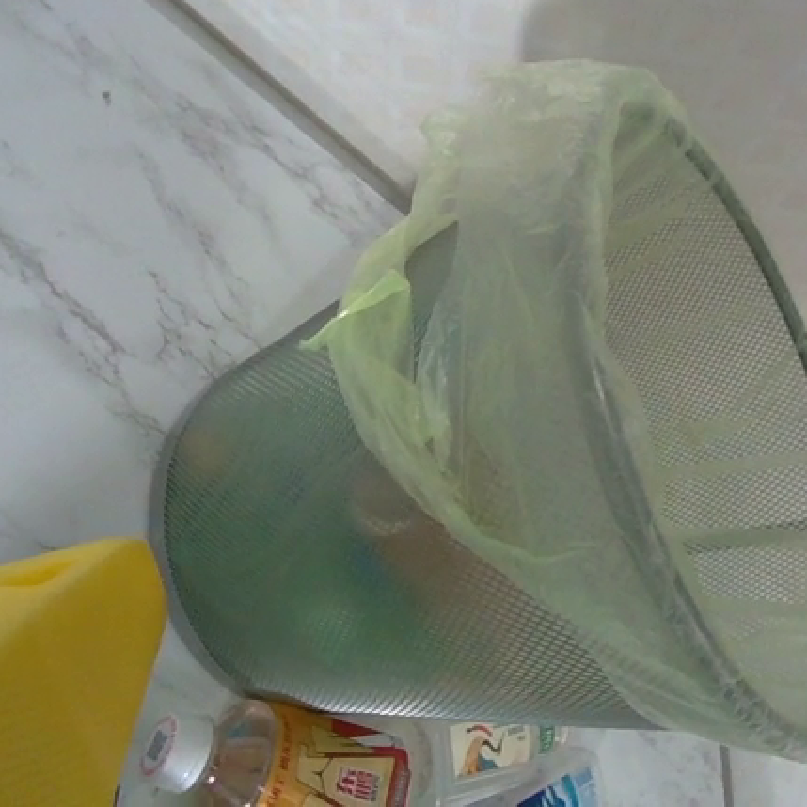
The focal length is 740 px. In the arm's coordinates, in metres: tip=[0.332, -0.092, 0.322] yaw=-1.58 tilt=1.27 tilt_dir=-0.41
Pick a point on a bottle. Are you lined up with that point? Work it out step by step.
Bottle: at (269, 755)
Going straight down, the gripper lands: left of the picture
Offset right in the picture ≈ 0.154 m
Offset up in the picture ≈ -0.007 m
Picture right, in the arm's axes = (cos(yaw), sin(yaw)) = (cos(-1.58), sin(-1.58)) = (-0.009, -1.000)
Picture up, in the arm's axes = (-sin(yaw), cos(yaw)) = (1.000, -0.009)
Move = offset right · picture right + offset up · picture up = 0.154 · (-0.009, -1.000) + (-0.007) · (1.000, -0.009) = (-0.008, -0.154) m
Target = tip + move = (0.332, -0.092) + (-0.008, -0.154) = (0.324, -0.246) m
Distance to move = √((-0.008)² + (-0.154)²) = 0.154 m
Lined up (within 0.02 m)? 0.154 ≥ 0.02, so no
